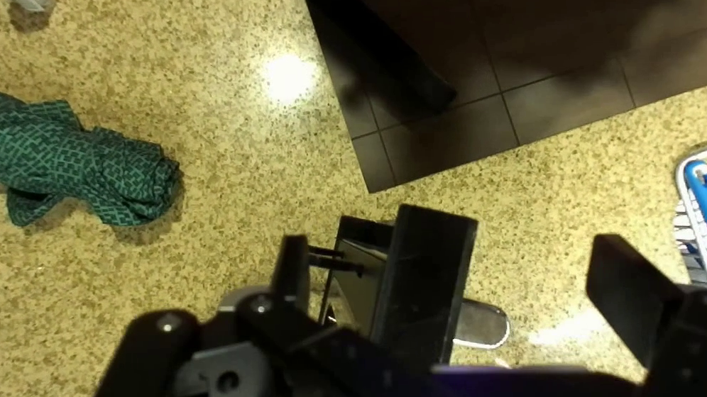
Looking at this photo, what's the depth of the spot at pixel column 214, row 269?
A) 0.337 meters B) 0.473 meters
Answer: B
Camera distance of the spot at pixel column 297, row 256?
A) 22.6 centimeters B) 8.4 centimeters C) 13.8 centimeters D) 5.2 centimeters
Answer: C
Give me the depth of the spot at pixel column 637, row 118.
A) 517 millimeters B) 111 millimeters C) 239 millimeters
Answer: A
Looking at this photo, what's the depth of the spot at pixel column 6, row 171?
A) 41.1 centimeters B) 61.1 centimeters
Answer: A
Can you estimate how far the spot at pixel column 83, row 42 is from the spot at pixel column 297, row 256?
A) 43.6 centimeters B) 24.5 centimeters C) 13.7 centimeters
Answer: A
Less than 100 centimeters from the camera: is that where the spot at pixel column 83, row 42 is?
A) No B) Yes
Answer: B
